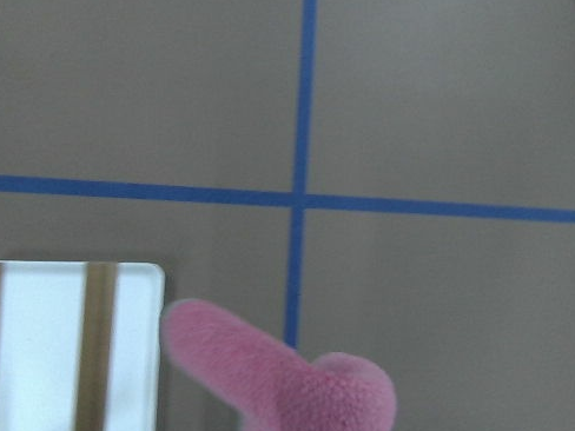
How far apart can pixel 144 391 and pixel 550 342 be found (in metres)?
0.306

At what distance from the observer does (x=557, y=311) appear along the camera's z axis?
421mm

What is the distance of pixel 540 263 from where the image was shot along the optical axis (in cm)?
42.1

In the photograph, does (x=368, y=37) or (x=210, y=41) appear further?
(x=368, y=37)

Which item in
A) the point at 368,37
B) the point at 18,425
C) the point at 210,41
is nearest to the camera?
the point at 18,425

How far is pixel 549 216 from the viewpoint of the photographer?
1.394ft

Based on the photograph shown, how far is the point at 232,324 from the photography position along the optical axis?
0.633 ft

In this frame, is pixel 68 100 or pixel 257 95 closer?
pixel 68 100

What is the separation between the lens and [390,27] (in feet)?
1.335

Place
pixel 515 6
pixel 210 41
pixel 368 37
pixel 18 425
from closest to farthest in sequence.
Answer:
pixel 18 425 < pixel 210 41 < pixel 368 37 < pixel 515 6

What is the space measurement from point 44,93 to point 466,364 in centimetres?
34.6

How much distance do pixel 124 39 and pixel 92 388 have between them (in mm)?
224

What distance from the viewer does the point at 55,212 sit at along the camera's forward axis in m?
0.350

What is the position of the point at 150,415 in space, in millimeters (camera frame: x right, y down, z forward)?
(-88, 128, 349)

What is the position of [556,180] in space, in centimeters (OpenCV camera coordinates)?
(21.3, -2.8, 42.8)

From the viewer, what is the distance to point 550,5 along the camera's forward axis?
43.7 cm

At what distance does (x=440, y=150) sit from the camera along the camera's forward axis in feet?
1.341

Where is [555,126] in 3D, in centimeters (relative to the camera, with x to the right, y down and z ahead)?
(21.2, -7.1, 43.1)

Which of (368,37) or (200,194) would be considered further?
(368,37)

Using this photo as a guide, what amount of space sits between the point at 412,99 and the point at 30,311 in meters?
0.297

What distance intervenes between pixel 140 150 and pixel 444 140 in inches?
8.61

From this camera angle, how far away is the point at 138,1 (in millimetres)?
370

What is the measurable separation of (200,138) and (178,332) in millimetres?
192
